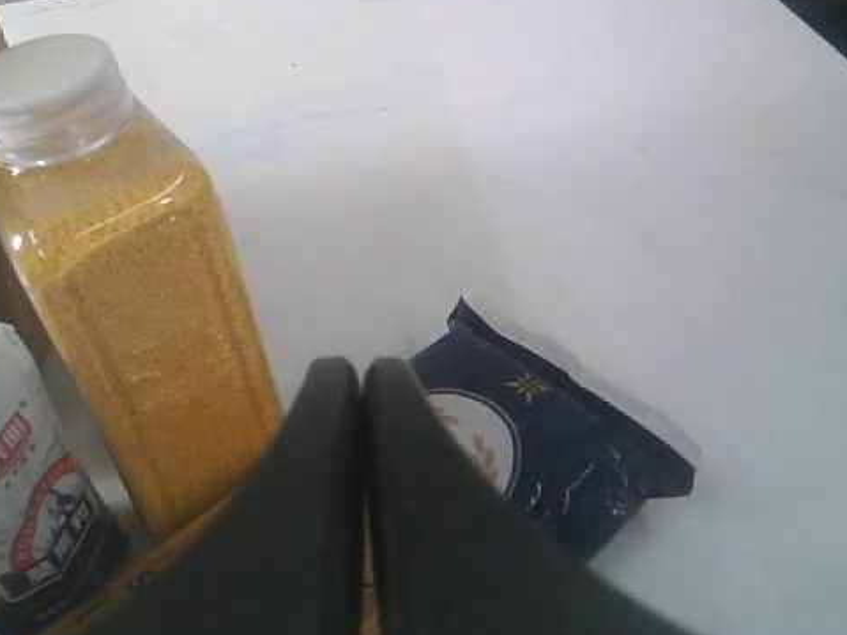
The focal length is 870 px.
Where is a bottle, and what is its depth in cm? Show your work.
Pixel: (124, 266)
Endpoints: (39, 317), (225, 221)
Size in the image = √((225 − 39)² + (317 − 221)²) = 209 px
Physical size ≈ 5.3 cm
Distance = focal length × physical size ÷ size in the image = 870 × 5.3 ÷ 209 = 22.1 cm
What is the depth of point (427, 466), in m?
0.09
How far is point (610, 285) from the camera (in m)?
0.34
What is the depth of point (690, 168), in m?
0.40
